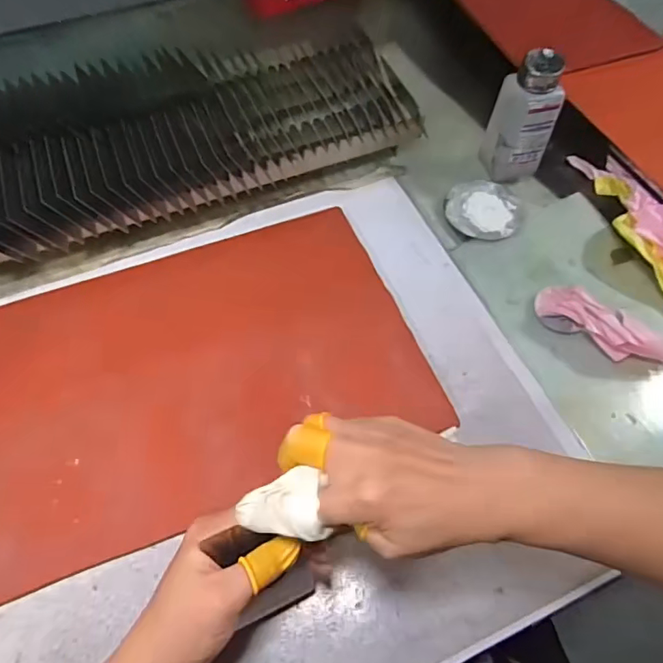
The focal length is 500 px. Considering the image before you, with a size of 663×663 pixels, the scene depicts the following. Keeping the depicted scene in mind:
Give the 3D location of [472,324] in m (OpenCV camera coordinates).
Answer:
(0.135, -0.007, 0.480)

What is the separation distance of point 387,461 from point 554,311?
298mm

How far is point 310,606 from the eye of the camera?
35.5 cm

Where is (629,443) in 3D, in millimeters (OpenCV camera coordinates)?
(257, 97, 433)

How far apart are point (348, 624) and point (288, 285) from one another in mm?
291

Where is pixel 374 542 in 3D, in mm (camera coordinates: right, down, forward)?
(23, 113, 269)

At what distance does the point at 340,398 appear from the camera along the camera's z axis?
1.414 feet

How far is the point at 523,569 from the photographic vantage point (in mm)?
367

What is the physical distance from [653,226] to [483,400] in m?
0.274

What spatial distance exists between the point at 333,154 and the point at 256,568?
0.426m

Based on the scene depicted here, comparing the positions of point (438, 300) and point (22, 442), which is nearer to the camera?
point (22, 442)

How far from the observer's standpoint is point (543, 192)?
58.6 centimetres

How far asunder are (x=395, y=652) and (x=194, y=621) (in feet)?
0.514

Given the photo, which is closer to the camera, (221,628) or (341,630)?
(221,628)

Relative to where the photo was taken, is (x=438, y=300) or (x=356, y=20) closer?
(x=438, y=300)

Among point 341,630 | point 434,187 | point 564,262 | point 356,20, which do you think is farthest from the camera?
point 356,20

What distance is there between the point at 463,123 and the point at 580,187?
0.543 ft

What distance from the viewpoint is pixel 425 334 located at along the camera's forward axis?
0.475m

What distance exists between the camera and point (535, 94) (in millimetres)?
489

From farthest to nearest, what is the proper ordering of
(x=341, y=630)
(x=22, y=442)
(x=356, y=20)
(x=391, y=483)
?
(x=356, y=20), (x=22, y=442), (x=341, y=630), (x=391, y=483)

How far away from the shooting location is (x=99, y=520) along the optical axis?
1.235 ft

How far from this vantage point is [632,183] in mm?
555

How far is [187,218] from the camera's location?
54.3 cm
